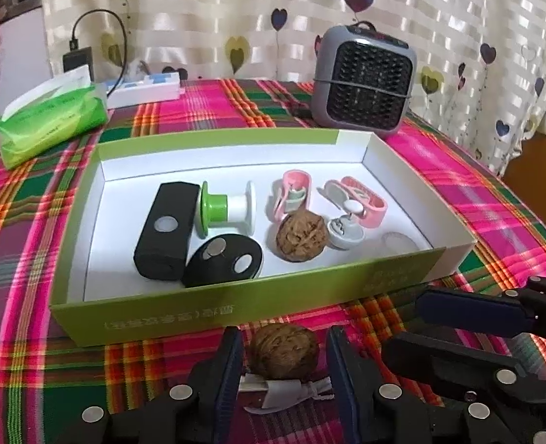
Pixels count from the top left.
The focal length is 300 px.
Measured in 3D, the distance from the point at (93,115) to the box near (244,311) is 11.1 inches.
Taking the box near (244,311) as the reference, the point at (184,53) is farther away by 12.7 inches.
Seen from the camera, the point at (93,115) lies at a depth of 10.8 inches.
The camera is separated from the point at (241,256) by 5.6 inches.
The point at (241,256) and the point at (65,87) sit about 12.2 inches from each other.
Of the pair the point at (163,264) and the point at (112,302), the one farther out is the point at (163,264).
